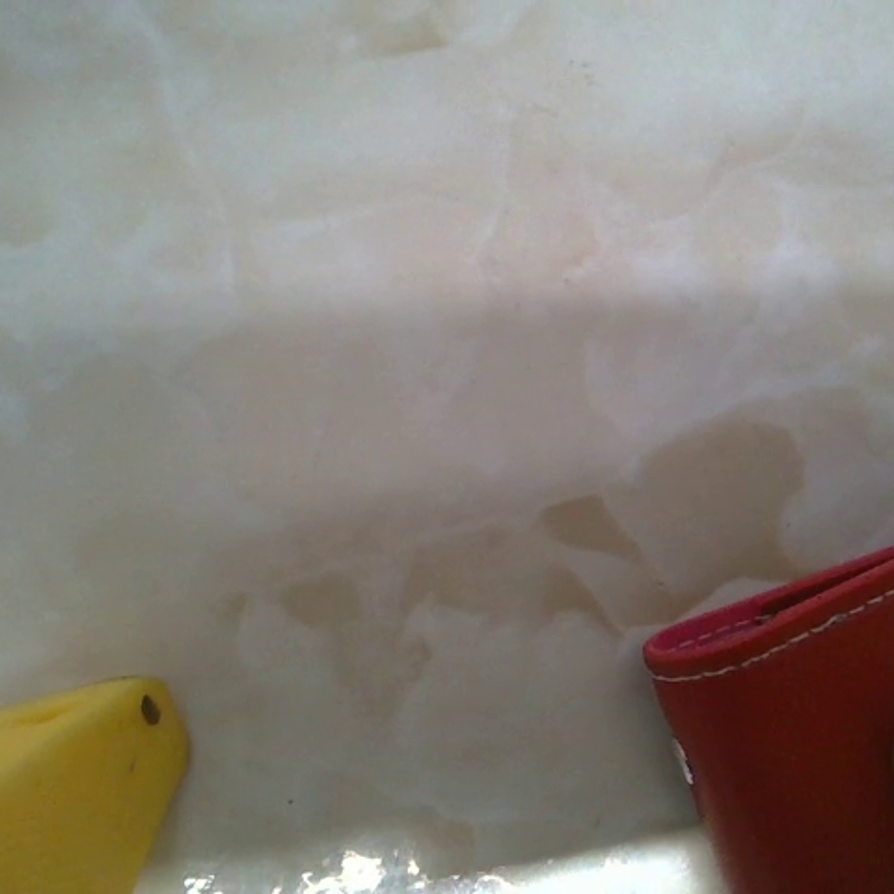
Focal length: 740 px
end effector aim correction toward the red card holder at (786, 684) (inches) = 1.2 right / 0.3 up
